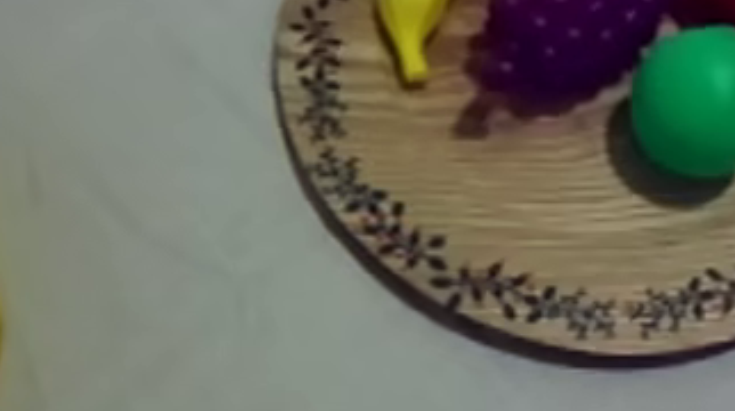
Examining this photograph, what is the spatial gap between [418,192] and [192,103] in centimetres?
12.7

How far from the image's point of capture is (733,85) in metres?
0.356

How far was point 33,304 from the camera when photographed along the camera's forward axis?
0.400 m

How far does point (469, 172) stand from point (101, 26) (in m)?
0.221

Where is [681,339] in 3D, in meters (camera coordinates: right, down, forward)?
(0.136, 0.054, 0.358)

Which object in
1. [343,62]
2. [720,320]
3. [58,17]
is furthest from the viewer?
[58,17]

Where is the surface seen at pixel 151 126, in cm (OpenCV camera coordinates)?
(-10.9, -4.1, 43.9)

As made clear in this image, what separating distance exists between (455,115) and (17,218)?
0.225m

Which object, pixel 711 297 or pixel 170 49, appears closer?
pixel 711 297

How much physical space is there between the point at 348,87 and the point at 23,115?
0.176 metres

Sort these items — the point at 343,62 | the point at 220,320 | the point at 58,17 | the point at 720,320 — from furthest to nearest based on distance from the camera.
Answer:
1. the point at 58,17
2. the point at 343,62
3. the point at 220,320
4. the point at 720,320

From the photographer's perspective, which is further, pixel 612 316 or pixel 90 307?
pixel 90 307

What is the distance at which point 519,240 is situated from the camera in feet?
1.279

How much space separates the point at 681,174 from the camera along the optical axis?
40.3cm

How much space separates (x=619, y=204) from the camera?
40.0 centimetres

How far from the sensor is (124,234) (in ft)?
1.357

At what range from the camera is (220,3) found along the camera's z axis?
1.548 ft

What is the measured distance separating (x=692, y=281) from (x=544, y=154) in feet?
0.305

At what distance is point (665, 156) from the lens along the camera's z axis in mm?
380

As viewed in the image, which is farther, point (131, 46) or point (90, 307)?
point (131, 46)

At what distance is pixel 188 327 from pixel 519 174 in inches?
6.62

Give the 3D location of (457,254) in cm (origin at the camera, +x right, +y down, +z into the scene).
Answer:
(4.0, 2.1, 38.6)

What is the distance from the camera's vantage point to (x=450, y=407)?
0.365 metres
